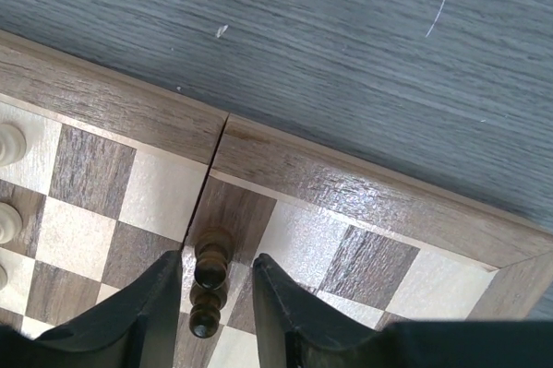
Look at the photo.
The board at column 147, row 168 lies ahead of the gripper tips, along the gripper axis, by 2.8 cm.
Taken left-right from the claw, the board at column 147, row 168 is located 2.5 cm to the left.
